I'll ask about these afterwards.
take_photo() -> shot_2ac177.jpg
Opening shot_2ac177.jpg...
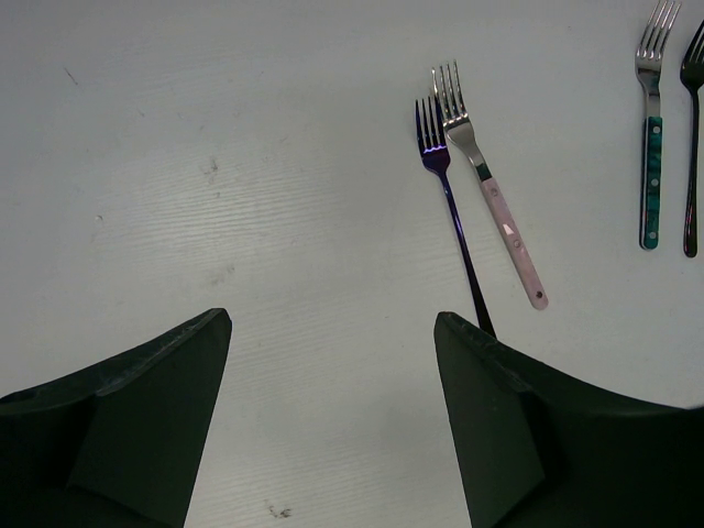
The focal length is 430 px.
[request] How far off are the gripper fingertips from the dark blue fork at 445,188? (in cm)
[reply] 23.5 cm
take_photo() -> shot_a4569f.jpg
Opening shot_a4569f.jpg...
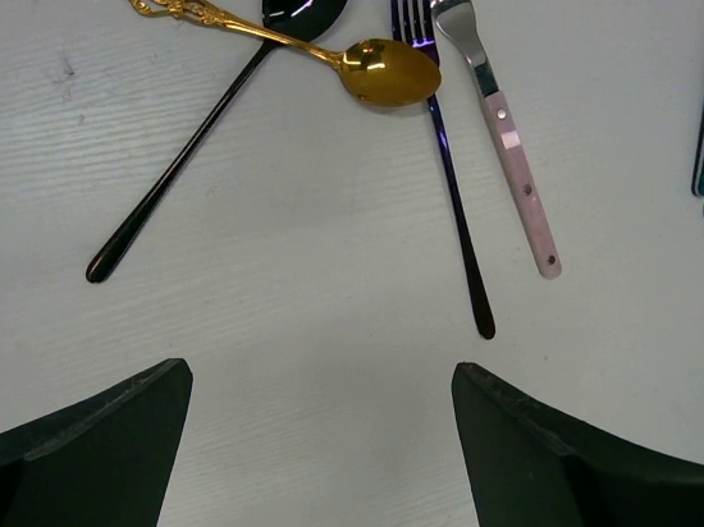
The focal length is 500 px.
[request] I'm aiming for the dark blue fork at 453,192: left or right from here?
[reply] Right
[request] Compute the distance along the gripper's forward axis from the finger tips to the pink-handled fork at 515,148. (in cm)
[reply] 17.6 cm
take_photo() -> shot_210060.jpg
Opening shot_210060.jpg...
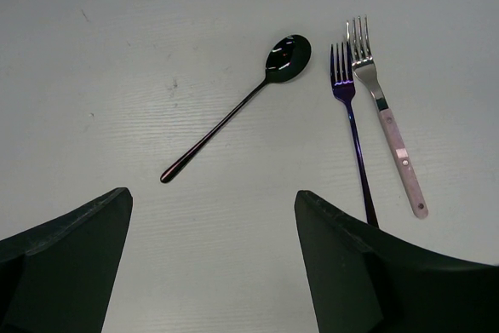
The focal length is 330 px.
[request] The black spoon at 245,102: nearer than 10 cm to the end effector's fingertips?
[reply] No
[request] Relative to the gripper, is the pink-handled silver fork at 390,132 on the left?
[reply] No
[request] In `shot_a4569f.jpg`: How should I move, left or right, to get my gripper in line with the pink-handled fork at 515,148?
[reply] Right
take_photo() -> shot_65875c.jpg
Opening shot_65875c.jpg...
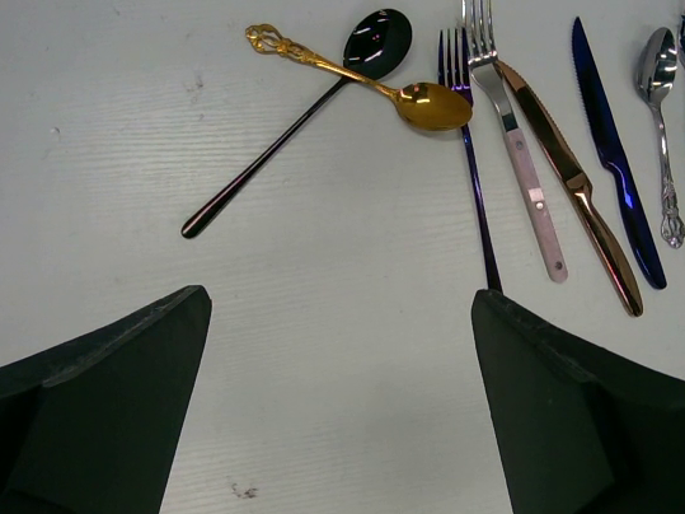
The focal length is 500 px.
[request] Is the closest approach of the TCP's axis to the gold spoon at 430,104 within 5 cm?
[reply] No
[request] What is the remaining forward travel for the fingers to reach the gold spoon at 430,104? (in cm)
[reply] 20.4 cm
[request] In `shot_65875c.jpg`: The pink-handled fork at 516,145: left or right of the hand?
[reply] Right
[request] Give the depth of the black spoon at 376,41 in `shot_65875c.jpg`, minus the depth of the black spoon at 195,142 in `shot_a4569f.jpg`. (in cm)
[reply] 7.6 cm
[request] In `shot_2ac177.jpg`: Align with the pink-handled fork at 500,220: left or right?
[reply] Right
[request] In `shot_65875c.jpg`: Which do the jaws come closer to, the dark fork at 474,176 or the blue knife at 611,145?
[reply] The dark fork
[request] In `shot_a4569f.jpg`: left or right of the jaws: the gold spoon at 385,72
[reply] Right
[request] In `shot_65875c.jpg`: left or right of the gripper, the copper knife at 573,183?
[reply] Right
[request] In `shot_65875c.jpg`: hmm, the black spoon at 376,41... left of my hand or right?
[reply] Right
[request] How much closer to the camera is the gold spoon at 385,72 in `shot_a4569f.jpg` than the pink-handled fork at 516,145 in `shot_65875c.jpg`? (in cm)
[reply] 9.9 cm
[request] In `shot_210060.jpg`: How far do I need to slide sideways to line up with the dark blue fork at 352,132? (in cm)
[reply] Right by 13.7 cm
